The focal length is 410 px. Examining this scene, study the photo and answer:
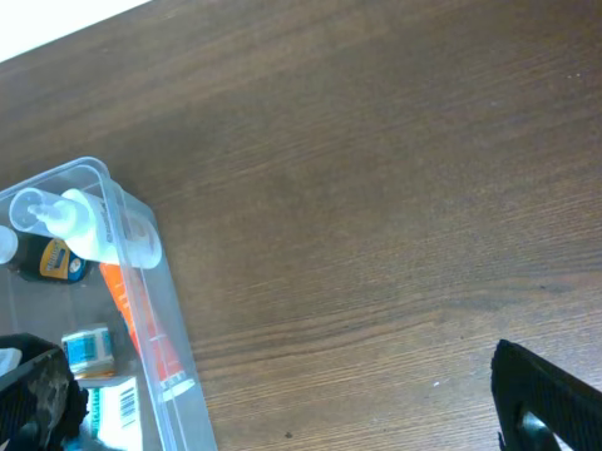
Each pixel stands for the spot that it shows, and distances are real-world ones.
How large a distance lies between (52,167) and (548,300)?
49.4cm

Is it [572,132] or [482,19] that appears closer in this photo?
[572,132]

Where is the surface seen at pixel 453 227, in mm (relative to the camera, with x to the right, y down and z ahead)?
(129, 2, 360)

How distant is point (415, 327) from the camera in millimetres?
346

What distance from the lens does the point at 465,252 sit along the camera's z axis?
35.4 centimetres

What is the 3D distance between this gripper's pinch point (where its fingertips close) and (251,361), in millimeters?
278

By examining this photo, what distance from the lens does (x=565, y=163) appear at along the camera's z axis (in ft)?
1.181

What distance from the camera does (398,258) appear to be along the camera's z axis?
14.17 inches

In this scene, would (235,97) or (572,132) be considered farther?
(235,97)

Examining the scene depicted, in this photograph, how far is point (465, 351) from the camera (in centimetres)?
33.8

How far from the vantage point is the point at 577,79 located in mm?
374

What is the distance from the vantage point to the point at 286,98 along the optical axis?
0.407 meters

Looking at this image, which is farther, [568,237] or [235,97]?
[235,97]

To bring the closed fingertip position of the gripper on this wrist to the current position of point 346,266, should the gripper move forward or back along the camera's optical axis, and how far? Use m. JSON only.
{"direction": "forward", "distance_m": 0.269}

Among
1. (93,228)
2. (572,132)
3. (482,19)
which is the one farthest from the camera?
(482,19)

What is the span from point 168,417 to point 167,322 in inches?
3.60

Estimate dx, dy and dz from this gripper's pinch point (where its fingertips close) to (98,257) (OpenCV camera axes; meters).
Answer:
(-0.148, -0.010, 0.206)

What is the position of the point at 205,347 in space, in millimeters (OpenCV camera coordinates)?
(-88, 111, 364)

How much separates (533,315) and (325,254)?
0.171 metres

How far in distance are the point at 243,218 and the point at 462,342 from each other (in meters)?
0.215

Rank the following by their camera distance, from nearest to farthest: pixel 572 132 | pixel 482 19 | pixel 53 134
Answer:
pixel 572 132
pixel 482 19
pixel 53 134

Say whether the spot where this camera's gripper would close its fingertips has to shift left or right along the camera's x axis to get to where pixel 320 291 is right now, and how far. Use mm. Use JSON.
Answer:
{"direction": "right", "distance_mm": 25}

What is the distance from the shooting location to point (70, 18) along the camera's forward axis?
448mm

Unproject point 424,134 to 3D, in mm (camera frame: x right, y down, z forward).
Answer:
(111, -83, 380)

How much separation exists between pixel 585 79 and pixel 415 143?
0.152m

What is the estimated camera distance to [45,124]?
1.442 ft

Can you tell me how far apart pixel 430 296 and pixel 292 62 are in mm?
262
